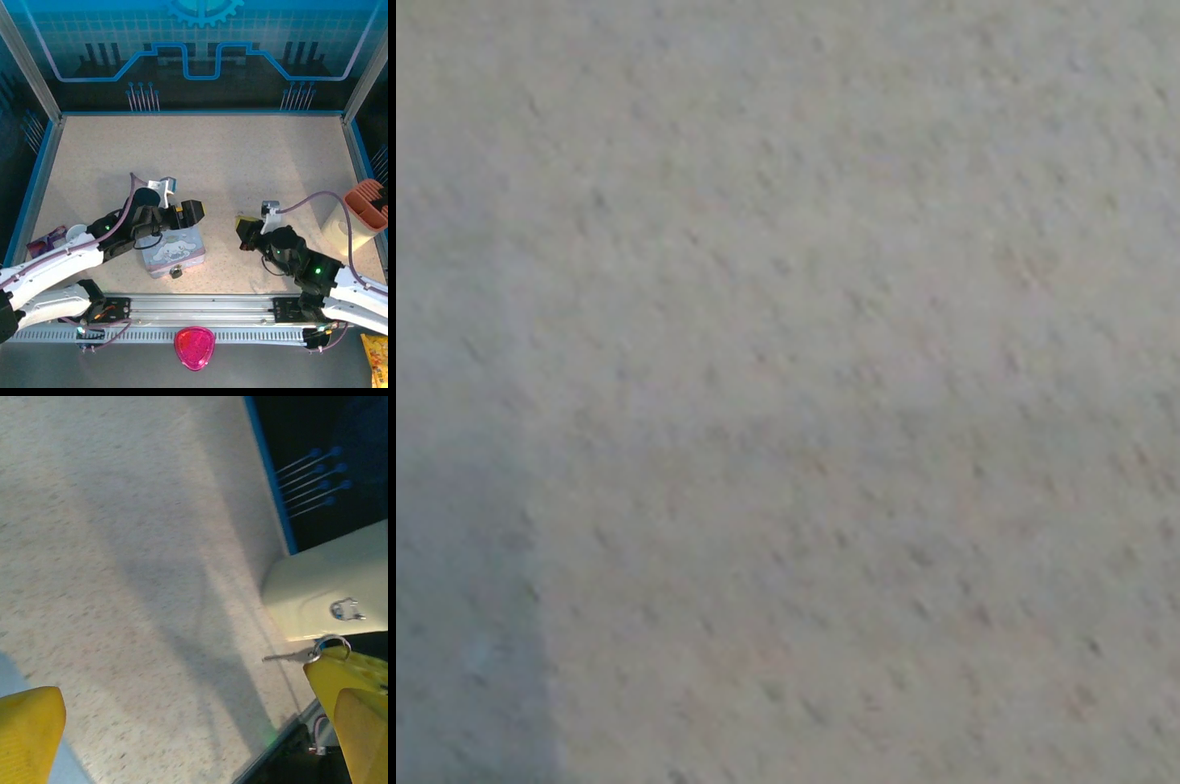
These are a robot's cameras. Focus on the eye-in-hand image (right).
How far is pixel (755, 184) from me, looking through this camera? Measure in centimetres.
~43.9 cm
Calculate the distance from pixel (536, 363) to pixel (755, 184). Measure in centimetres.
~7.6 cm
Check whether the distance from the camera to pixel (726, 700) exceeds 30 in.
No
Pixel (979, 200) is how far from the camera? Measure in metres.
~0.396 m
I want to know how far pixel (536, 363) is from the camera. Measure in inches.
~17.0 in
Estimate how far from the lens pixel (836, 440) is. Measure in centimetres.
~36.6 cm
